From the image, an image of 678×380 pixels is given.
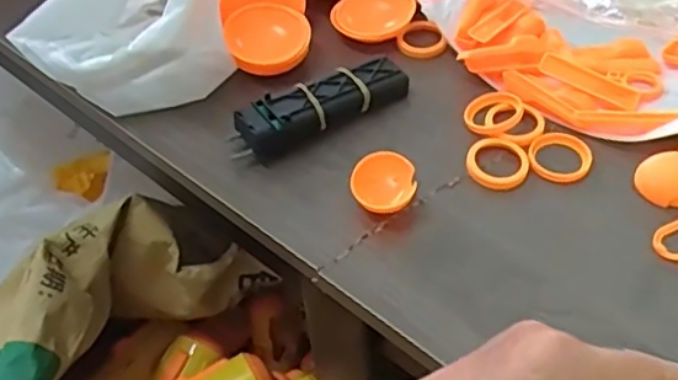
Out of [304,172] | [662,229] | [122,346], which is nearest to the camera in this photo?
[662,229]

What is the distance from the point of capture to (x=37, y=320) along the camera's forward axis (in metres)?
0.523

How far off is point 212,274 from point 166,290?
44 millimetres

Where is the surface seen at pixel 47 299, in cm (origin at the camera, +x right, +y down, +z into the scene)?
(-22.1, 8.3, 53.4)

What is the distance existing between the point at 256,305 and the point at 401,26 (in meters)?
0.395

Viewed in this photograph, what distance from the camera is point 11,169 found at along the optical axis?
0.963 metres

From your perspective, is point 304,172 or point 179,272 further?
point 179,272

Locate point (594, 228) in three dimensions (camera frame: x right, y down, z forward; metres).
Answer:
(0.137, 0.020, 0.379)

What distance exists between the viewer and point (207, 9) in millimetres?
439

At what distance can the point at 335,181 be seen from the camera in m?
0.419

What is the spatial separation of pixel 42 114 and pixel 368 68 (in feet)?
2.219

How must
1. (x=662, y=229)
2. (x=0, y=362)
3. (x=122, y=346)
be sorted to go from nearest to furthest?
(x=662, y=229) → (x=0, y=362) → (x=122, y=346)

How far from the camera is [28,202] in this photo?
0.966 meters

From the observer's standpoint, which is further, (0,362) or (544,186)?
(0,362)

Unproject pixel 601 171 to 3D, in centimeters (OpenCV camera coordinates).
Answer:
(14.9, -1.1, 40.2)

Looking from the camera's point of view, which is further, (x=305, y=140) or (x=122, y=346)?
(x=122, y=346)

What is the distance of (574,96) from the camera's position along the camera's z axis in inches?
17.13

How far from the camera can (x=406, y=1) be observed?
1.611 feet

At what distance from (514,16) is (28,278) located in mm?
414

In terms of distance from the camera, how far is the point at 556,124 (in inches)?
16.68

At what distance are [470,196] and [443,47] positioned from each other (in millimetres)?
128

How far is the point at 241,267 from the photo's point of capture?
2.109ft

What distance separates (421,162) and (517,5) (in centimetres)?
15.7
